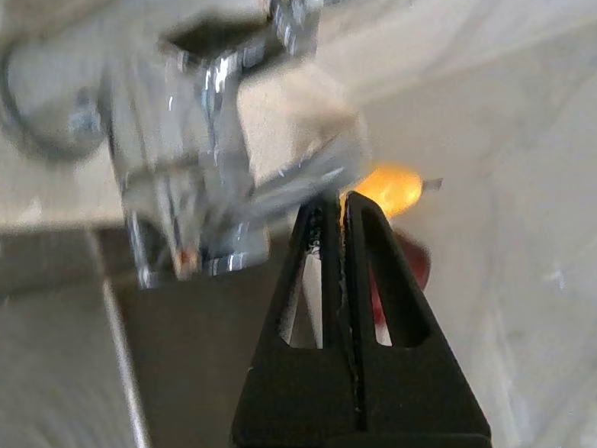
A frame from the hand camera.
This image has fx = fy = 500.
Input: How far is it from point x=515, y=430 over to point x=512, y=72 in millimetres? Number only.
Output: 350
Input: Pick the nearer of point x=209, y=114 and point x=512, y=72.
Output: point x=209, y=114
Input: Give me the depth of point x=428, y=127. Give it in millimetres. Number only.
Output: 524
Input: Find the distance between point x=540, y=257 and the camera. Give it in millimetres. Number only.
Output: 487
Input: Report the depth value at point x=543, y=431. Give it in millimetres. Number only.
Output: 485
